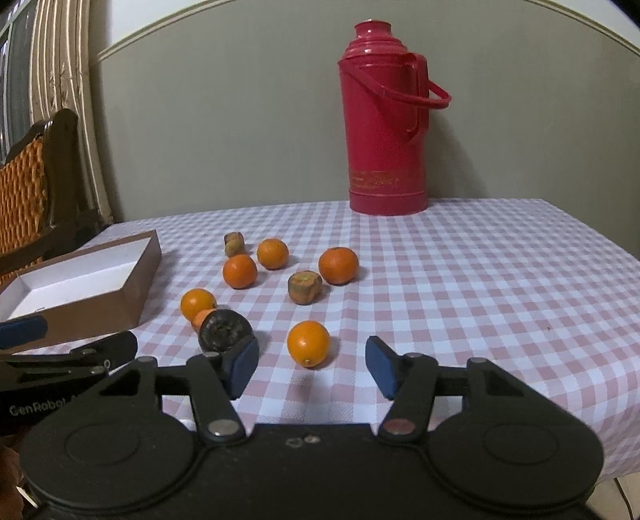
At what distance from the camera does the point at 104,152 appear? About 67.5 centimetres.
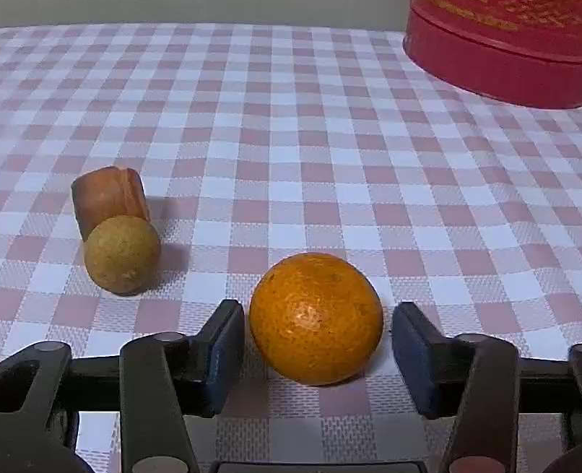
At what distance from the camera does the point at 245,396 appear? About 15.4 centimetres.
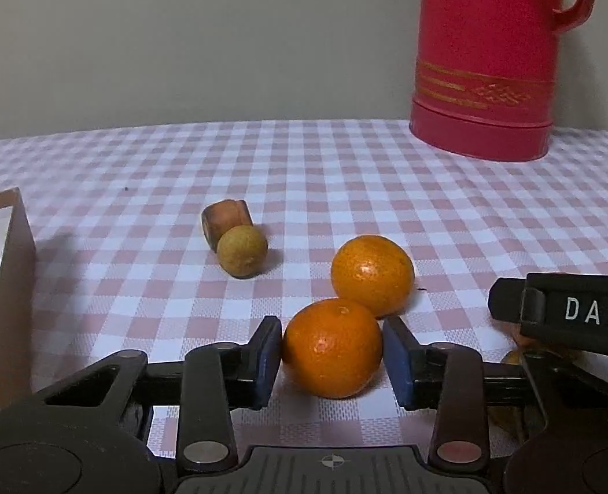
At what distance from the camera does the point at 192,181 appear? About 32.9 centimetres.
